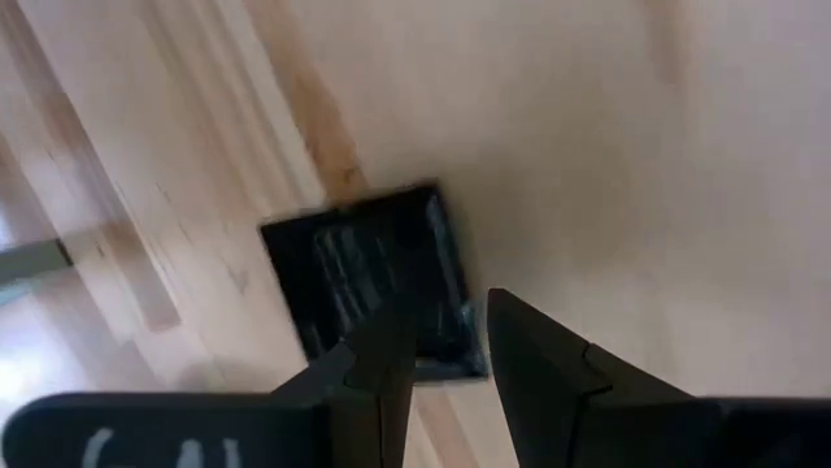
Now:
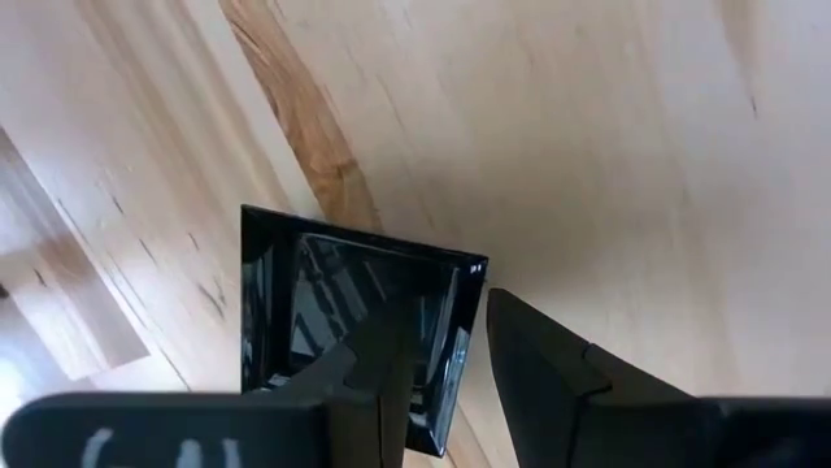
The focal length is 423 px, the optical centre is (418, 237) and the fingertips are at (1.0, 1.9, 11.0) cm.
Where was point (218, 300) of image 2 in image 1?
[241, 278]
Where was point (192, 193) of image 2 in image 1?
[226, 187]
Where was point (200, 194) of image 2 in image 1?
[232, 188]
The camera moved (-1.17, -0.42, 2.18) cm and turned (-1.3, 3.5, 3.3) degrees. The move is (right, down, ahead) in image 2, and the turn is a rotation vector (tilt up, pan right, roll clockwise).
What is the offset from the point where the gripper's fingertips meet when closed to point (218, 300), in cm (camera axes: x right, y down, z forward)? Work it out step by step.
Match in image 1: (241, 278)
Lens distortion: small
With the camera's turn undone = (241, 278) rotated by (1.3, -3.5, -3.3) degrees = (213, 280)
Disparity in y = 280 − 300 = -20 px
Pixels from centre = 280 − 237 = 43 px
Depth = (focal length × move down − pixels from centre × move ahead) / disparity = (423 × (-0.42) − 43 × 2.18) / (-20) = (-177.66 − 93.74) / (-20) = -271.4 / (-20) = 13.6 cm
Right of the camera = (x − centre x) × depth / focal length = (218 − 418) × 13.6 / 423 = -6.4 cm
Down from the camera = (y − centre y) × depth / focal length = (300 − 237) × 13.6 / 423 = 2.0 cm
Offset = (right, down, depth) − fingertips = (-6.4, 2.0, 13.6) − (1.0, 1.9, 11.0) = (-7.4, 0.1, 2.6) cm
If I closed now, would that point be between the fingertips? no
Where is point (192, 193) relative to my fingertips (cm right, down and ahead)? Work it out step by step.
Match in image 1: (226, 187)
Lens distortion: small
With the camera's turn undone = (226, 187) rotated by (1.3, -3.5, -3.3) degrees = (190, 188)
Disparity in y = 188 − 193 = -5 px, too small to triangulate
Depth ≈ 12.4 cm
Right of the camera = (x − centre x) × depth / focal length = (192 − 418) × 12.4 / 423 = -6.6 cm
Down from the camera = (y − centre y) × depth / focal length = (193 − 237) × 12.4 / 423 = -1.3 cm
Offset = (right, down, depth) − fingertips = (-6.6, -1.3, 12.4) − (1.0, 1.9, 11.0) = (-7.6, -3.2, 1.4) cm
If I closed now, would that point be between the fingertips? no
